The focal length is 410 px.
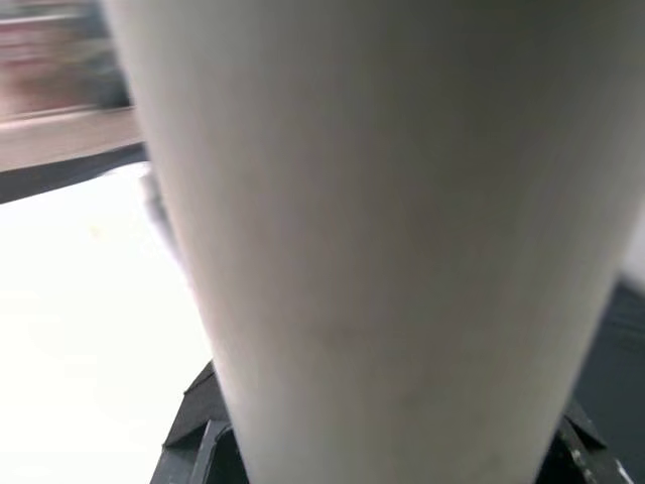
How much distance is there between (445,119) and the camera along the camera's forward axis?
3.9cm

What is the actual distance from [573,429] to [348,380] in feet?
0.137

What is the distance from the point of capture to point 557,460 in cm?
6.4

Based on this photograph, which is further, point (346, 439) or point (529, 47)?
point (346, 439)

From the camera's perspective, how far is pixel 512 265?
45 millimetres

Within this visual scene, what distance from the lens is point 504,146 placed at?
40 millimetres

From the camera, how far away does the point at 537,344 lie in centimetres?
5.2

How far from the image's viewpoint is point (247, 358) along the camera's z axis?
56 mm

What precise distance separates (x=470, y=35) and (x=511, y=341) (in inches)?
1.40

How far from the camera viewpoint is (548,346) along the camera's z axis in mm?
53

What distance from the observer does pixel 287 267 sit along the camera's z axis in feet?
0.153

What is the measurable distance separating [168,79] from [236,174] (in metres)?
0.013

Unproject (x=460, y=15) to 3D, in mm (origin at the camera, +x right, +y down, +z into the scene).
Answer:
(12, -19, 35)

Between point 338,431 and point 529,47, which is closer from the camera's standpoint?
point 529,47

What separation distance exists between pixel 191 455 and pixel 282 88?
5.4 cm

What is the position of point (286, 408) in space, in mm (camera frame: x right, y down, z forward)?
(-5, 24, 57)

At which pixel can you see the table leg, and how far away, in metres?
[383,243], 0.044 metres
